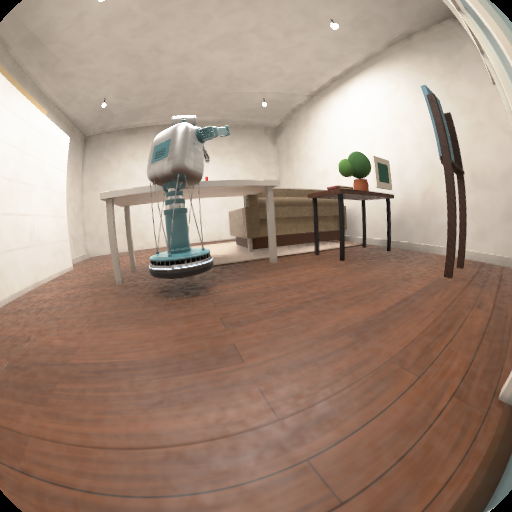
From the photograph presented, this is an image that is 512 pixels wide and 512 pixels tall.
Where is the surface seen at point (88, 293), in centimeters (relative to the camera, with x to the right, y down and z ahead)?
(-142.5, 31.9, 136.0)

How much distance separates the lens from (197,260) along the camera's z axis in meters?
1.310

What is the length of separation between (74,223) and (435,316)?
5771 mm

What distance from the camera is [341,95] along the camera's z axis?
112.49 inches

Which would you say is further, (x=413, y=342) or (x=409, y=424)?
(x=413, y=342)

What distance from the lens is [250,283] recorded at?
4.926 ft

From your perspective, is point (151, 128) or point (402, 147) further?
point (151, 128)

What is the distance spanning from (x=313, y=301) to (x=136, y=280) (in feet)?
5.192

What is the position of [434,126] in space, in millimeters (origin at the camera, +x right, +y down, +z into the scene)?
(1390, -1009, 975)

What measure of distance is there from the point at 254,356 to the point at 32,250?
9.285ft

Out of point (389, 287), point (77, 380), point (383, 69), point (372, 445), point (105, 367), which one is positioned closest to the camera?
point (372, 445)

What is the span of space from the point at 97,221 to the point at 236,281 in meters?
4.616

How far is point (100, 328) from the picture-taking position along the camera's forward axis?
2.683ft

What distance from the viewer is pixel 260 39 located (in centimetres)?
185.4

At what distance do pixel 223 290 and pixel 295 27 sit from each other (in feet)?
11.258

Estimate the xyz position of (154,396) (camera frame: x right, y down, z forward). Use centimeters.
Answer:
(-28.9, 40.0, 45.2)

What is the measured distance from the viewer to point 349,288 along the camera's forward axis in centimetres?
121.8

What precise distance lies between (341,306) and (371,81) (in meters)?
3.597

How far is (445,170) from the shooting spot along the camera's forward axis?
3.238ft

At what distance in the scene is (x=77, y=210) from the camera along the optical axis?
141.69 inches

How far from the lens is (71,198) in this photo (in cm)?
326.8

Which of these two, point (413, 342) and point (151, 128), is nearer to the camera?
point (413, 342)

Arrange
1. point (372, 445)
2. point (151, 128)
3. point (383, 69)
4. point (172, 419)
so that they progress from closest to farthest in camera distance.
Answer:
point (372, 445) → point (172, 419) → point (383, 69) → point (151, 128)
